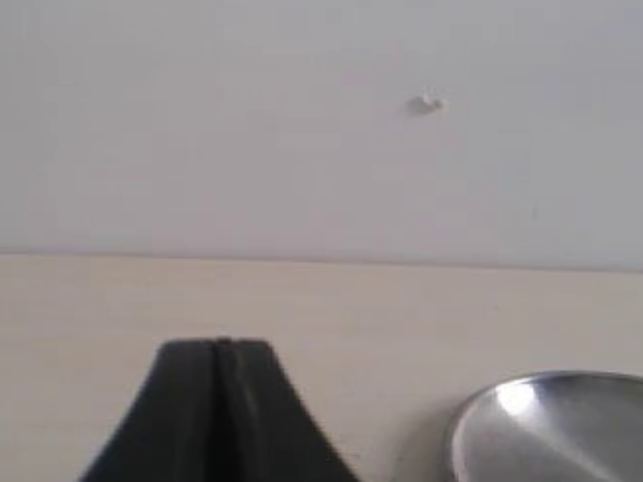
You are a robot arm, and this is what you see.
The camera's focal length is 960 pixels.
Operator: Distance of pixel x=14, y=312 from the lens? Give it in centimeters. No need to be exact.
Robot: 62 cm
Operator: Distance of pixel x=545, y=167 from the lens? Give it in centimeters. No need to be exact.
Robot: 70 cm
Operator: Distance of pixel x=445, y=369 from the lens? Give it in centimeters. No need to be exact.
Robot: 59 cm
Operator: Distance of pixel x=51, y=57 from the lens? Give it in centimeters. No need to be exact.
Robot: 63 cm
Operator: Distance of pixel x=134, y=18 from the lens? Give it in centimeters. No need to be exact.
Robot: 62 cm
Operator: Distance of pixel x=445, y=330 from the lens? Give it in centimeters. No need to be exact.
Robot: 64 cm
